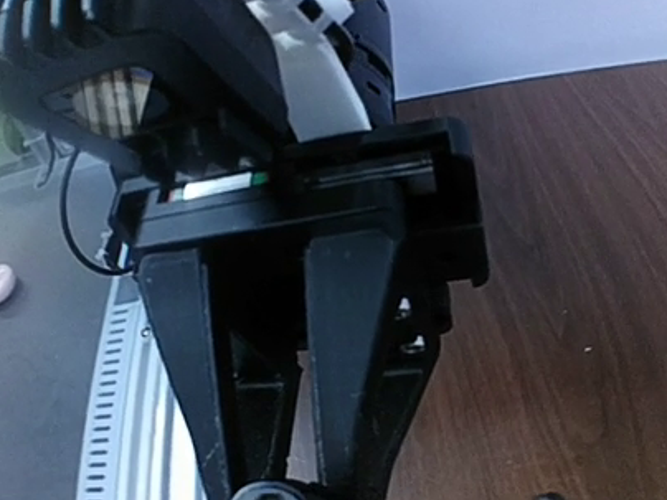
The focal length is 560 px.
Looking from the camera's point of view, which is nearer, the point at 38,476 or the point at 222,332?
the point at 222,332

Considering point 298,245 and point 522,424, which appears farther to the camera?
point 522,424

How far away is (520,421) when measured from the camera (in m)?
0.369

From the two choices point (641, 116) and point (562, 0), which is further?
point (562, 0)

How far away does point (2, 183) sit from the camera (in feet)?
2.393

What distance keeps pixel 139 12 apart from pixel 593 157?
541 mm

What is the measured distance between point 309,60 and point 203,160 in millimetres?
34

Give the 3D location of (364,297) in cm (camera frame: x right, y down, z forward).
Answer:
(0.6, 1.0, 11.6)

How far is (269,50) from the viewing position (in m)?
0.095

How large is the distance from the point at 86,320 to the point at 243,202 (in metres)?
0.451

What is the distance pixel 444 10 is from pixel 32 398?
61.5 cm

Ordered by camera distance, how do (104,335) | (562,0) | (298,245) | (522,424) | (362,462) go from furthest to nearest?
(562,0)
(104,335)
(522,424)
(298,245)
(362,462)

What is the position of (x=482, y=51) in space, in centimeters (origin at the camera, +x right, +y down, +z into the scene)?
(18.6, -25.2, 66.2)

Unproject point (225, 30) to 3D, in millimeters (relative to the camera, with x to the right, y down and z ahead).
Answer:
(-16, -31, 76)

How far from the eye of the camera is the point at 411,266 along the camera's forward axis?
0.131m

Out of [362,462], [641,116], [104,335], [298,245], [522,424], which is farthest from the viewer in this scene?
[641,116]

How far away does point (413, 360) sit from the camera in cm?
15.1

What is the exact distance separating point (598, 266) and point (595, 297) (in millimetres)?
33

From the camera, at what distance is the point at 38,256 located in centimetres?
60.2

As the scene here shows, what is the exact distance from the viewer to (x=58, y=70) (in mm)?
68

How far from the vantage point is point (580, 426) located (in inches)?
13.91

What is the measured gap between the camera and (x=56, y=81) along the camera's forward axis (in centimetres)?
7.1

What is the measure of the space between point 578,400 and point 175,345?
1.090ft
